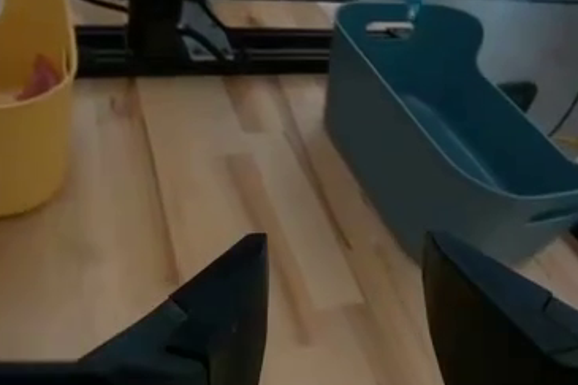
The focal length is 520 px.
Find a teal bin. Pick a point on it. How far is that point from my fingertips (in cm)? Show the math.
Where the fingertips would meet: pixel (335, 251), depth: about 10.9 cm
Teal bin: pixel (401, 132), depth: about 40.6 cm
Forward = object depth - fingertip depth = 40.6 - 10.9 = 29.7 cm
Right of the fingertips: about 8.1 cm
Down from the fingertips: about -4.3 cm
Distance = sqrt(forward^2 + right^2 + down^2) = sqrt(29.7^2 + 8.1^2 + (-4.3)^2) = 31.1 cm
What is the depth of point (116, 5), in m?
0.618
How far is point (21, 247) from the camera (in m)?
0.375
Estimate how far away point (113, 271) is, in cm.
37.7
